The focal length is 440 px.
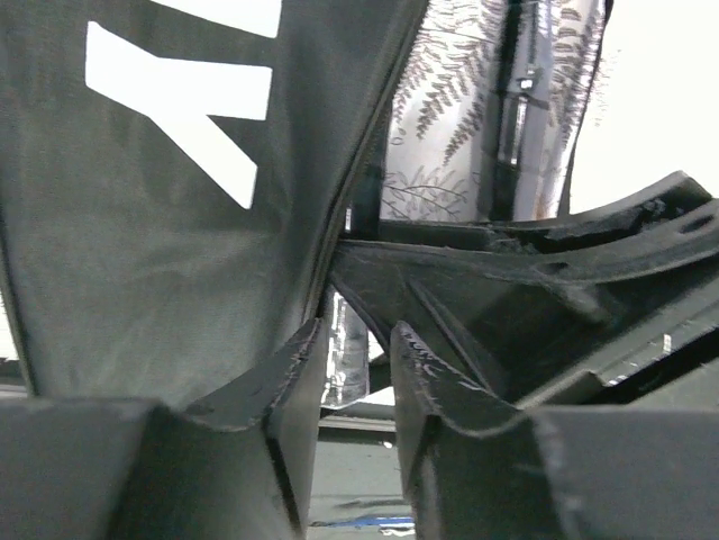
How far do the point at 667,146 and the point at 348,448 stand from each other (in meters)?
0.24

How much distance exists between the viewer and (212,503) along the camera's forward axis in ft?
0.17

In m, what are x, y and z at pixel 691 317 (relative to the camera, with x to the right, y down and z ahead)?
(0.077, 0.010, 0.100)

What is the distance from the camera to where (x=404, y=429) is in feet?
0.35

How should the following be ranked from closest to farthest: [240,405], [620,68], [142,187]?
[240,405] < [142,187] < [620,68]

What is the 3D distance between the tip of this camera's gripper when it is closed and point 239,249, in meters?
0.06

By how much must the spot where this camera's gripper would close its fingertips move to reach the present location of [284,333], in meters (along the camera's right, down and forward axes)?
(-0.031, 0.006, 0.039)

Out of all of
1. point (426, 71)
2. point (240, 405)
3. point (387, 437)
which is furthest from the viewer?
point (387, 437)

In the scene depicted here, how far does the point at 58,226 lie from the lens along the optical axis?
0.15 metres

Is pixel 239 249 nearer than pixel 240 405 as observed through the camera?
No

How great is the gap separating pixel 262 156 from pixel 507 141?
11.1 centimetres

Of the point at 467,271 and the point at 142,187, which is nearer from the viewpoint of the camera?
the point at 467,271

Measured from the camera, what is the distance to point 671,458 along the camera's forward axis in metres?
0.03

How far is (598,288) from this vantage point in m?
0.11

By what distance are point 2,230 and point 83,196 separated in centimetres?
2.8

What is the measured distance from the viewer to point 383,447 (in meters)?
0.26

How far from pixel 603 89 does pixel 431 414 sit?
0.667ft

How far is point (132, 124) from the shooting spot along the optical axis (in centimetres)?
14.5

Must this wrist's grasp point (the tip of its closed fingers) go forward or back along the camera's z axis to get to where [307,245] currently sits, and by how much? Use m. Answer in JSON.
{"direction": "forward", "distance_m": 0.020}

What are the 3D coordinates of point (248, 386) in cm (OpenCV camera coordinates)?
(-2.3, 2.3, 8.8)

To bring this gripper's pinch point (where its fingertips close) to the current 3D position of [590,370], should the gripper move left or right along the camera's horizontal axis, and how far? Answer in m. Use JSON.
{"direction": "right", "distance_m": 0.062}

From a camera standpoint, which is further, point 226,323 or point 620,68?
point 620,68

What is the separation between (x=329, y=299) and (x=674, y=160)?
0.22 meters

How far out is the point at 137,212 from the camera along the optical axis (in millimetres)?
156

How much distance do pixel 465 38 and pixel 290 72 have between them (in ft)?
0.24

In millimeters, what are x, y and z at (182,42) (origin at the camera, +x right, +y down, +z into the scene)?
(-58, -75, 141)

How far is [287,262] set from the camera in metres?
0.18
